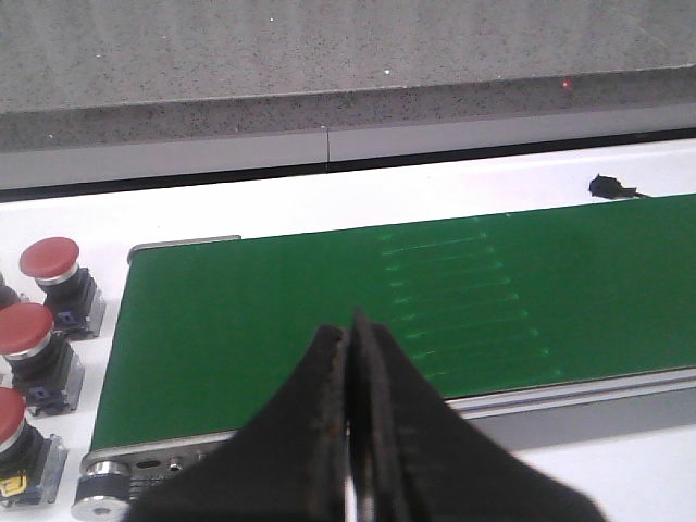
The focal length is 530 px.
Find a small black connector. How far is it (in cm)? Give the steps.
Position in the image: (603, 187)
Edges: (589, 184), (641, 194)
Span in pixels = sqrt((641 - 589)^2 + (194 - 184)^2) = 53 px
Physical span: about 5.1 cm
Depth = focal length * physical span / span in pixels = 530 * 5.1 / 53 = 51.0 cm
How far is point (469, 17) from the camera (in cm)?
63.8
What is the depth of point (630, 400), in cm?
32.7
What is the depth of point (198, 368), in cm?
31.3
